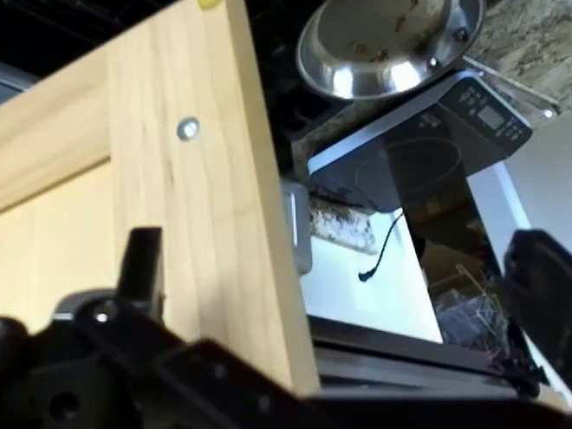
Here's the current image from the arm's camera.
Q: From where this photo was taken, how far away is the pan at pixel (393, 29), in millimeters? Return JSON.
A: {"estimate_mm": 992}
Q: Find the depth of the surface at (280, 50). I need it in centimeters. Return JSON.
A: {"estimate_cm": 102.6}
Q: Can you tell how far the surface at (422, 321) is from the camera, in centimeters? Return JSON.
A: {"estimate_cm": 209.8}
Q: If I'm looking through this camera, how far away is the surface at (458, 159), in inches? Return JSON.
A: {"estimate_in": 54.9}
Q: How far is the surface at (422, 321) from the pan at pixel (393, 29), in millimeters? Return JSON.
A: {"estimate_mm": 1299}
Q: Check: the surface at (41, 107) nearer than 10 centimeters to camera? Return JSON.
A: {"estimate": false}
